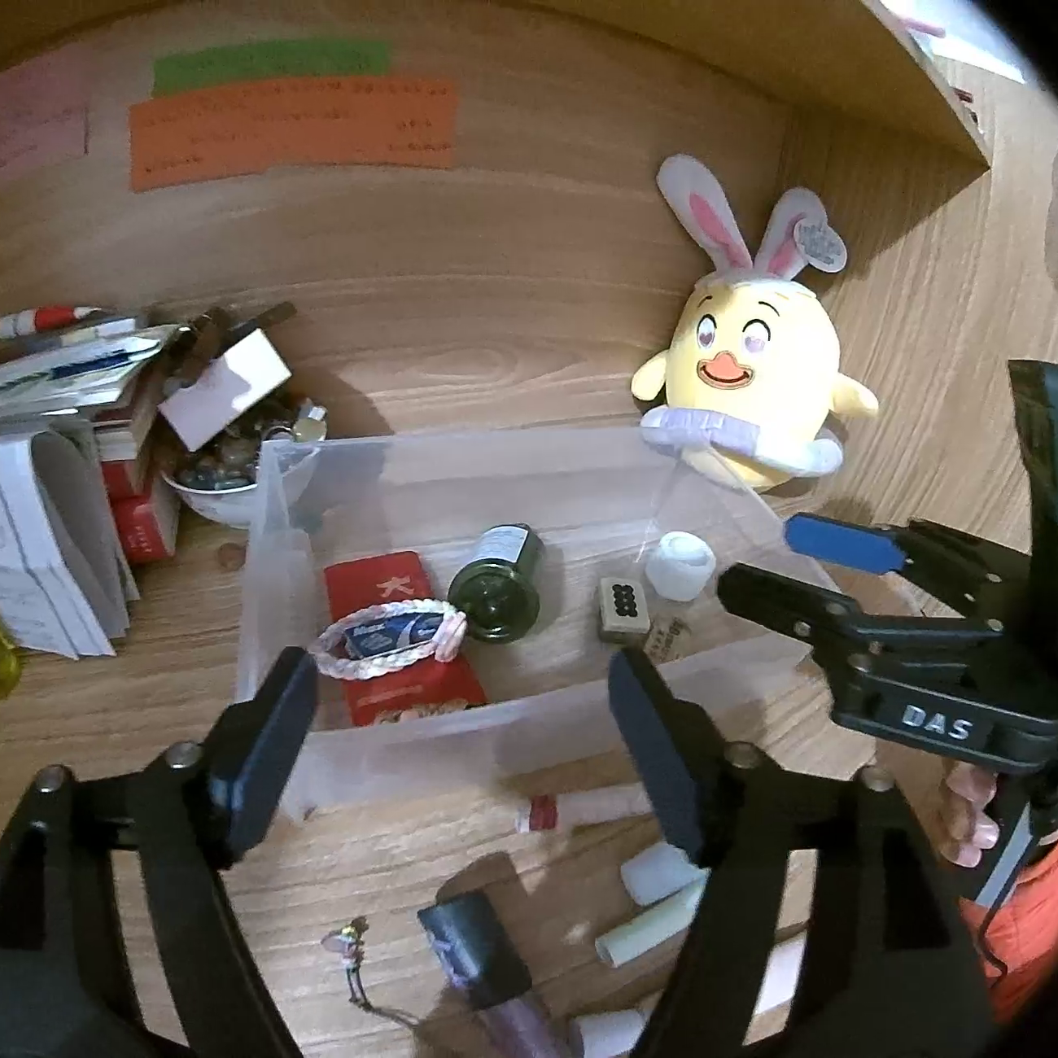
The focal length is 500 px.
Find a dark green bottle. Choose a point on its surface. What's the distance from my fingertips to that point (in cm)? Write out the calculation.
Where the fingertips would meet: at (462, 655), depth ≈ 13.1 cm
Dark green bottle: at (496, 583), depth ≈ 21.4 cm
Forward = object depth − fingertip depth = 21.4 − 13.1 = 8.3 cm
Right of the fingertips ≈ 1.5 cm
Down from the fingertips ≈ -1.0 cm
Straight-line distance = √(forward² + right² + down²) = √(8.3² + 1.5² + (-1.0)²) = 8.5 cm
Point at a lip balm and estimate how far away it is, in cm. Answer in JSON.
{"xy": [578, 806], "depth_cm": 17.3}
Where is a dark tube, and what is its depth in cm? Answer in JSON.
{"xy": [480, 945], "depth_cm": 12.0}
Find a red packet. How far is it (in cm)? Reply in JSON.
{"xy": [383, 583], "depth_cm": 26.3}
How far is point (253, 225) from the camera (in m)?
0.249
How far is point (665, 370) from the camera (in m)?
0.394
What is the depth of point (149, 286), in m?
0.244
